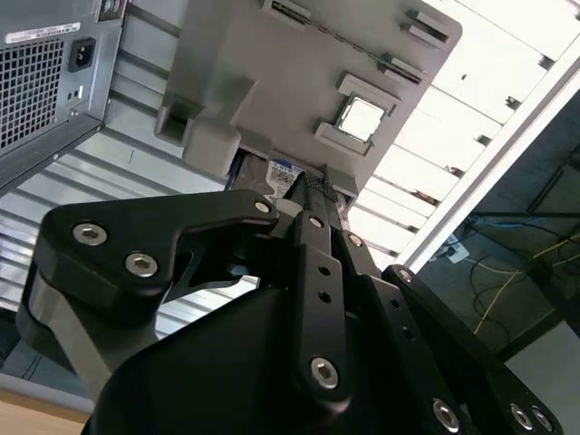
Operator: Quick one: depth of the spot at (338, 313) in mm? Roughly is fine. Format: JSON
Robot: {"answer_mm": 84}
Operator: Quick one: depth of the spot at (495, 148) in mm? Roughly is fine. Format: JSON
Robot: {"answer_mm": 357}
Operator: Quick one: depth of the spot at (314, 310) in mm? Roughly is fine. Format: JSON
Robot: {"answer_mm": 81}
